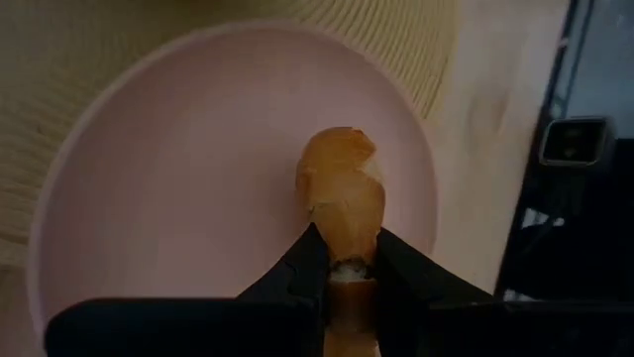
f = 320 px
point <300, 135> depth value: 18.0 cm
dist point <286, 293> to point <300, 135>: 12.9 cm
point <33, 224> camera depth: 12.3 cm
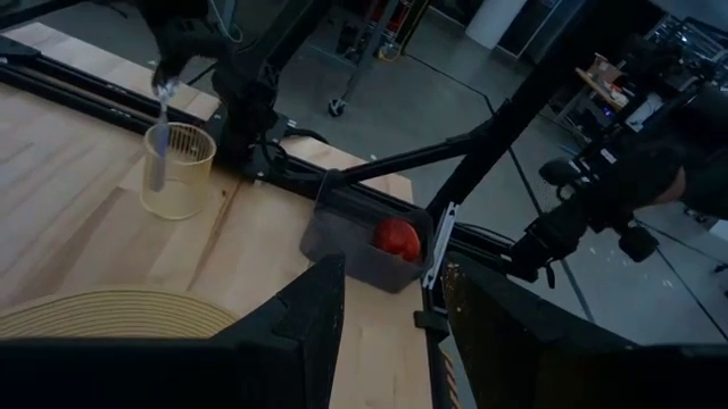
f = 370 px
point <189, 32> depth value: 37.2 cm
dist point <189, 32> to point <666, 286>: 399.3 cm
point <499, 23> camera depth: 529.9 cm
